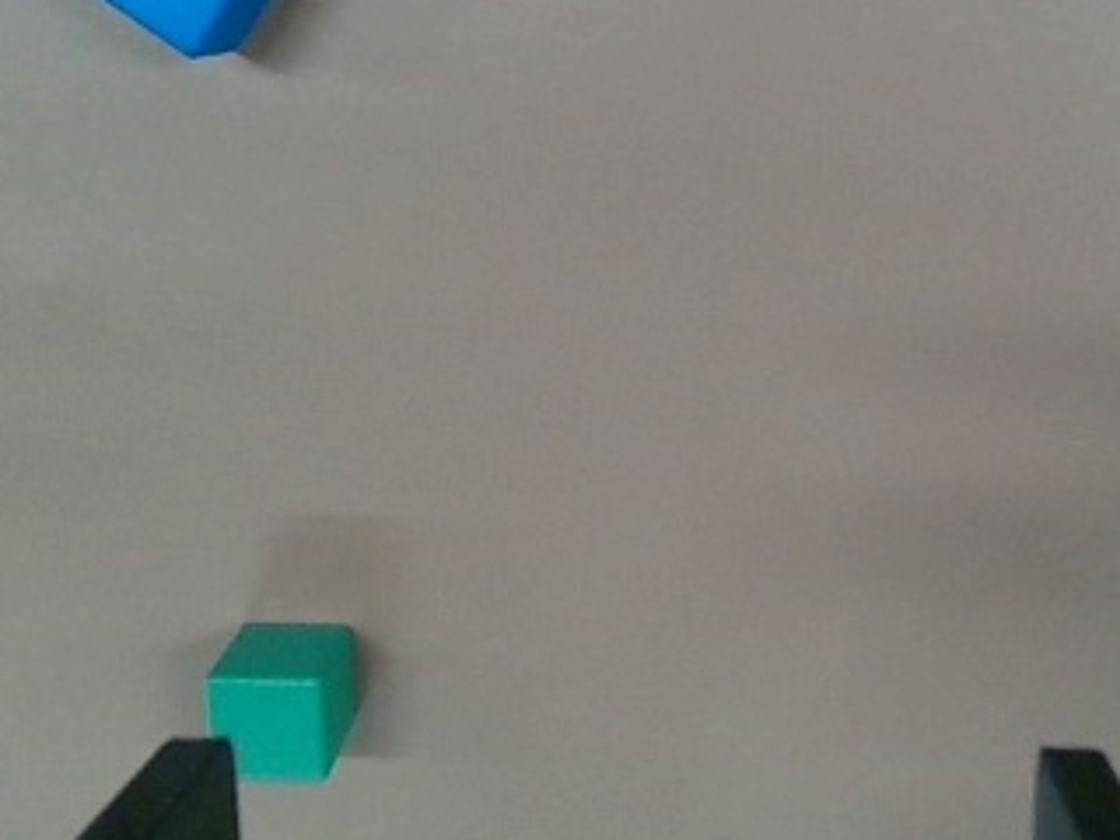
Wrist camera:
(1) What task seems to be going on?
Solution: Picking up or moving blocks
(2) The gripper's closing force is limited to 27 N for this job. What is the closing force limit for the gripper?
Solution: The closing force limit is 27 N.
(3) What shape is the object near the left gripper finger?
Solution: A cube
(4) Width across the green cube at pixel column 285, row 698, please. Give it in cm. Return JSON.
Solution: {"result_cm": 6.6}
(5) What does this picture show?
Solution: A green block and part of a blue block rest on a plain grey-beige surface, with the dark tips of a gripper at the bottom corners.
